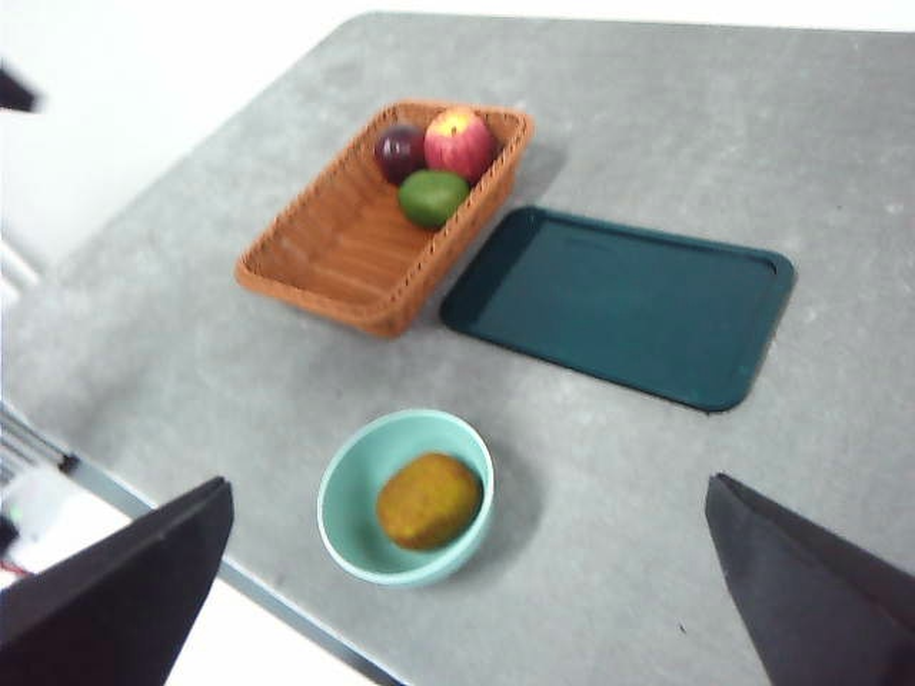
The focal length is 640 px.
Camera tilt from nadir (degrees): 41
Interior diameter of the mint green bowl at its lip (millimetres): 112
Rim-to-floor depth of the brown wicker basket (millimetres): 54
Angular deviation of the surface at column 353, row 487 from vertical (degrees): 24
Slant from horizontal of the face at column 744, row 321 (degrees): 3
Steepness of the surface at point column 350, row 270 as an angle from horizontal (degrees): 0
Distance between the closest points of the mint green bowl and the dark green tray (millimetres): 103
